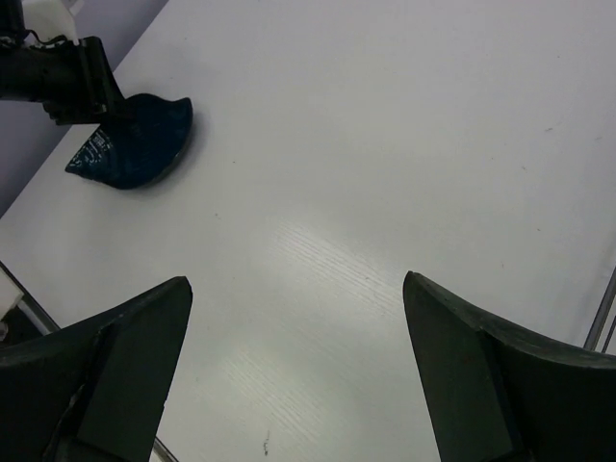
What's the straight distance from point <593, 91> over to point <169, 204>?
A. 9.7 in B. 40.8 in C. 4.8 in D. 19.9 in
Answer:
D
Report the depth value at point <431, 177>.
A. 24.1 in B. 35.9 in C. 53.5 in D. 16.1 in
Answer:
D
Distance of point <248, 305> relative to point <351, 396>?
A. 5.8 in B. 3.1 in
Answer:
A
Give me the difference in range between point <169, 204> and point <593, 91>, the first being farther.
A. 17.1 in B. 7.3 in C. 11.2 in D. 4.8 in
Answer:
D
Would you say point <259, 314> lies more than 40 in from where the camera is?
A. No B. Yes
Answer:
A
